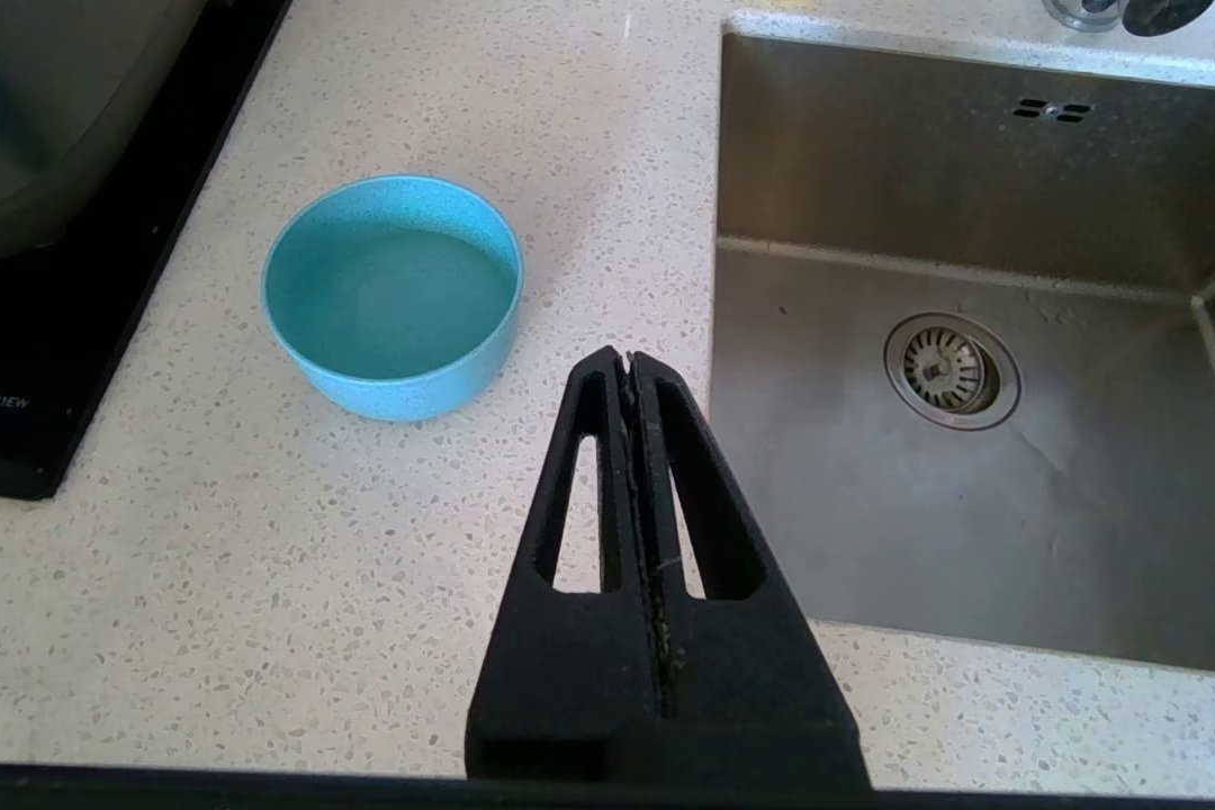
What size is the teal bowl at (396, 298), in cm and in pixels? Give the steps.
Actual size ~ 12.3 cm
Endpoints: (263, 298), (519, 298)
Size in pixels = 519 - 263 = 256 px
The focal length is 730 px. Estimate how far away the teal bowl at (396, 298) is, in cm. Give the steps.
Depth = focal length * actual size / size in pixels = 730 * 12.3 / 256 = 35.1 cm
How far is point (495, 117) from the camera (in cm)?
44.9
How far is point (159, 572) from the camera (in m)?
0.327
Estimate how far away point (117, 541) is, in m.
0.332
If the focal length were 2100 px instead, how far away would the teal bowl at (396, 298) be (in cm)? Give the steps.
Depth = focal length * actual size / size in pixels = 2100 * 12.3 / 256 = 100.9 cm
